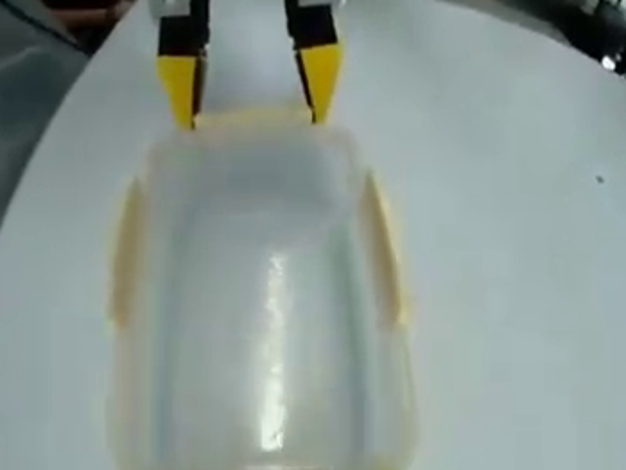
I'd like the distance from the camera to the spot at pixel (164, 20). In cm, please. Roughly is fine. About 16 cm.
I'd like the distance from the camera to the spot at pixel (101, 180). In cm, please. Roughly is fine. About 27 cm.
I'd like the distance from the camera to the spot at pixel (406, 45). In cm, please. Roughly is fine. About 45 cm.
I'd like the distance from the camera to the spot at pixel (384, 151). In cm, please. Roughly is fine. About 31 cm.
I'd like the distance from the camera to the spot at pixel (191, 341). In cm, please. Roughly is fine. About 18 cm.
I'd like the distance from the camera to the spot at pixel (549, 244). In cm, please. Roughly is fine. About 27 cm.
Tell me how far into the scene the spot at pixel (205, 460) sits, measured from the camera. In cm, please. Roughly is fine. About 14 cm.
